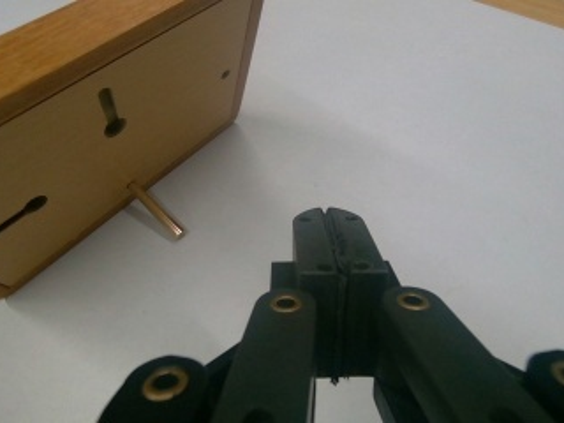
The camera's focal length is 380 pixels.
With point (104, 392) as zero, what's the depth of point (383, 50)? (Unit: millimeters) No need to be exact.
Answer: 136
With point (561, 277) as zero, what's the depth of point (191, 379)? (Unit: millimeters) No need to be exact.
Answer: -124
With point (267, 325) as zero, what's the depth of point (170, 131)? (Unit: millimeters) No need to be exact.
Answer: 141
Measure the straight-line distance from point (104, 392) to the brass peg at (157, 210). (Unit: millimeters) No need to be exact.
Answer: 90
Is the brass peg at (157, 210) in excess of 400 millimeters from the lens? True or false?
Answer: false
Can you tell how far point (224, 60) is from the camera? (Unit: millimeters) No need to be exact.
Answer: 196
